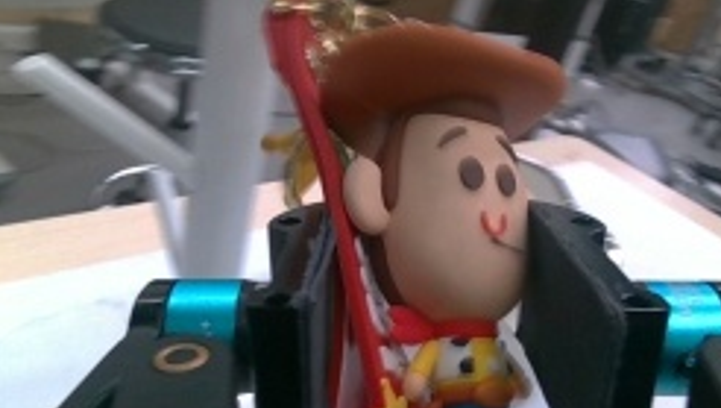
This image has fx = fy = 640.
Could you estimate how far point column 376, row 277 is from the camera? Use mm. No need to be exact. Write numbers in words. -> one hundred two millimetres
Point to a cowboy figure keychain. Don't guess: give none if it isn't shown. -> column 444, row 239
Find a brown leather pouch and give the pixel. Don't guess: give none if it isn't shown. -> none
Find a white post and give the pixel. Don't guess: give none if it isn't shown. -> column 221, row 77
